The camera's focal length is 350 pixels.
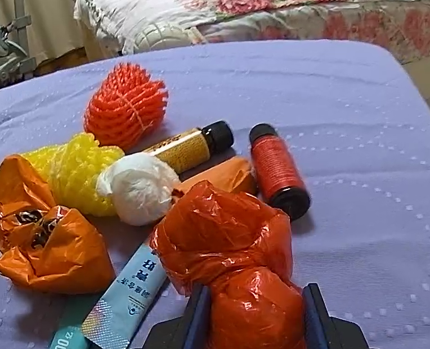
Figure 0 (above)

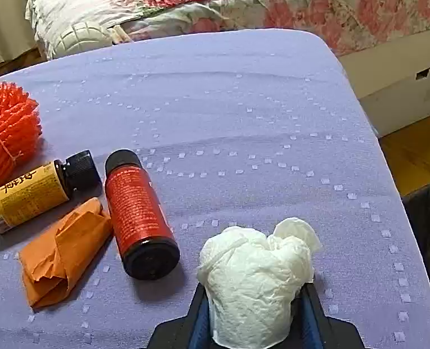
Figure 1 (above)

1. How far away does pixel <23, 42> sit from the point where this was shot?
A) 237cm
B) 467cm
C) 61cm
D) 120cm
A)
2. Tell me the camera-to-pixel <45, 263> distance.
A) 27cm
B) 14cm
B)
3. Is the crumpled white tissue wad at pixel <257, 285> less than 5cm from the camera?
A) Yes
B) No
B)
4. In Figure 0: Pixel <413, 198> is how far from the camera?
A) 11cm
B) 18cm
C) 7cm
B)
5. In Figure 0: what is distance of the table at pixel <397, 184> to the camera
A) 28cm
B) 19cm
B)
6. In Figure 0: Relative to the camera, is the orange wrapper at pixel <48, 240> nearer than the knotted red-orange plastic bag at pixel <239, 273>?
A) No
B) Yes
A)
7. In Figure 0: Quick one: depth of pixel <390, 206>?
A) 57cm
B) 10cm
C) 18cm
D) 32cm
C)
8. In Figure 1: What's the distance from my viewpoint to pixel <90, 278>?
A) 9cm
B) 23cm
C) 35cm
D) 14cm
D)
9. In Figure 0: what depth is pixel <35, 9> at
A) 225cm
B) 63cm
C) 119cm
A)
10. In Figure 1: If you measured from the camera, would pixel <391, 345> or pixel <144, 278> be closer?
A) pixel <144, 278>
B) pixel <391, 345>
B)
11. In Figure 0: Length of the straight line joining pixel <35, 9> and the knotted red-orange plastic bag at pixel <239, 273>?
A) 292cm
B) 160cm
A)
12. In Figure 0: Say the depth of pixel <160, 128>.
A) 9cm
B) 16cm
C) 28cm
C)
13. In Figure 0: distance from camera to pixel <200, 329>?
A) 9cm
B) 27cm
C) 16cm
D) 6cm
A)
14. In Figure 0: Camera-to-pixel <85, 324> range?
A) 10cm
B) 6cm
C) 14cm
C)
